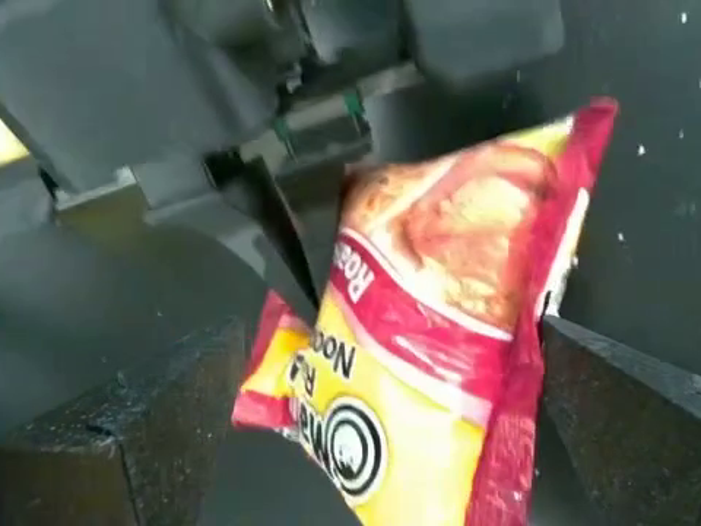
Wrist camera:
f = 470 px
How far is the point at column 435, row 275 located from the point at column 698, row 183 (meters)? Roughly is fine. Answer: 0.09
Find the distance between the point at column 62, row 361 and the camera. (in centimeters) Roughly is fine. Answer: 27
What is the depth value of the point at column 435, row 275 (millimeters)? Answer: 127
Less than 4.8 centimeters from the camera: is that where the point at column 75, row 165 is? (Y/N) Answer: N
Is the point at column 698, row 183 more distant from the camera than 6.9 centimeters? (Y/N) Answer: Y
